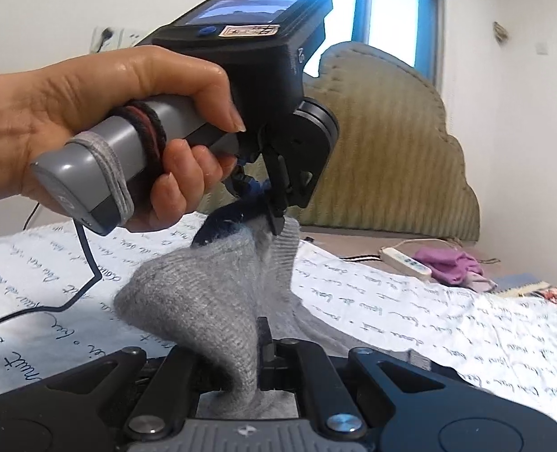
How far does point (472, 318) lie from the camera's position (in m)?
0.506

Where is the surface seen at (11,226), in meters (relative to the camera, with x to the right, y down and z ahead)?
(-0.764, -0.012, 0.748)

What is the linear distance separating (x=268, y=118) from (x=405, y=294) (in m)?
0.493

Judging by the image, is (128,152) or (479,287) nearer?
(128,152)

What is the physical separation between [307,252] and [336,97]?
28.58 inches

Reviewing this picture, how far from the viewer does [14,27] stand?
24.22 inches

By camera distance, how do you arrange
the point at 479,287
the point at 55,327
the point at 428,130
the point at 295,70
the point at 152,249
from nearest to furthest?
1. the point at 295,70
2. the point at 55,327
3. the point at 152,249
4. the point at 479,287
5. the point at 428,130

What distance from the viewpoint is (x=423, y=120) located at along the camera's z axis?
1.427 metres

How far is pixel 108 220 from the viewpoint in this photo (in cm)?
12.0

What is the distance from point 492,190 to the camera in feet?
6.144

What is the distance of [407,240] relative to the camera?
4.781 feet

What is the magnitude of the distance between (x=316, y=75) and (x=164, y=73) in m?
1.142

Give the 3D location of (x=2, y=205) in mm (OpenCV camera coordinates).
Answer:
(-771, -74, 714)

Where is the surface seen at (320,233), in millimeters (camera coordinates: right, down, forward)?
(157, 28, 1246)

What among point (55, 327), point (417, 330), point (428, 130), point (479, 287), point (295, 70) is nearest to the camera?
point (295, 70)

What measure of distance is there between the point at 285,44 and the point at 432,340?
0.428 metres

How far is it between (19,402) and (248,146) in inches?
7.55

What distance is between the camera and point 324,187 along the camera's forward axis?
4.063ft

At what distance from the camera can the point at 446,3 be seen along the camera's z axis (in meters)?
1.418

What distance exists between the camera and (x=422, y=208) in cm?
155.7

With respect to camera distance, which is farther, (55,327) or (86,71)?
(55,327)

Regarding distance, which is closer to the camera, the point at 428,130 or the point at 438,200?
the point at 428,130

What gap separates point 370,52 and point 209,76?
1.305m
